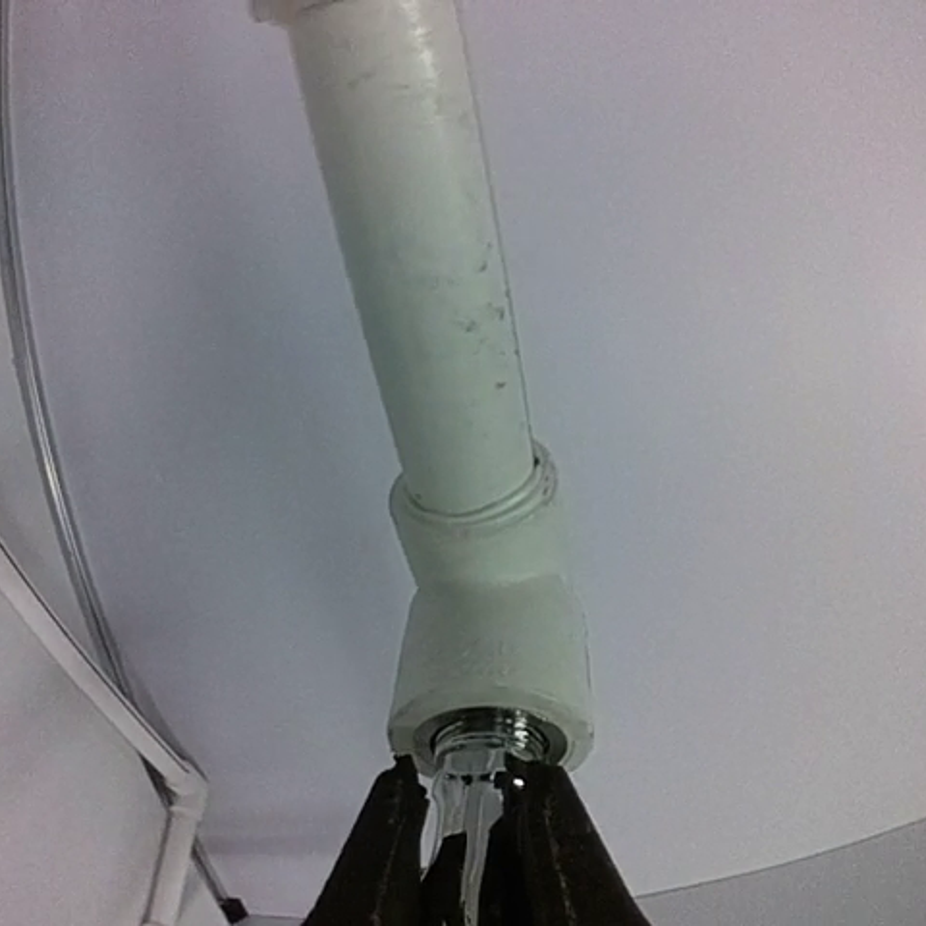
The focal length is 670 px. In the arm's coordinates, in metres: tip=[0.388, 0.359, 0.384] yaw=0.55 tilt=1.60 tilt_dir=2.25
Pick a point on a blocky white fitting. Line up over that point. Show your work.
Blocky white fitting: at (492, 649)
Where the gripper would land: (482, 796)
Offset right in the picture ≈ -0.015 m
Offset up in the picture ≈ 0.018 m
Picture right, in the arm's axes = (cos(yaw), sin(yaw)) = (cos(0.55), sin(0.55)) = (0.853, 0.523)
Picture up, in the arm's axes = (-sin(yaw), cos(yaw)) = (-0.523, 0.853)
Move = offset right × picture right + offset up × picture up = -0.015 × (0.853, 0.523) + 0.018 × (-0.523, 0.853) = (-0.022, 0.008) m
New position = tip + move = (0.388, 0.359) + (-0.022, 0.008) = (0.366, 0.367) m
Distance to move = √((-0.022)² + 0.008²) = 0.023 m
Lined up before the move (within 0.02 m)? 0.023 ≥ 0.02, so no
